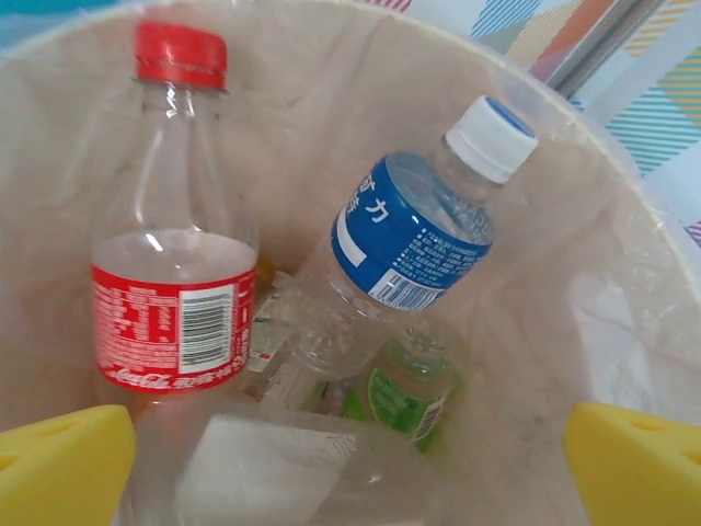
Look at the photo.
Going by the picture alone, is the green-labelled bottle located at (402, 397) up or down from the red-capped bottle located at (175, 263)? One word. Down
Which lateral direction decreases the gripper's distance from the red-capped bottle located at (175, 263)? Left
Is the red-capped bottle located at (175, 263) positioned on the right or on the left of the bin located at (598, 296), as seen in the image? Left
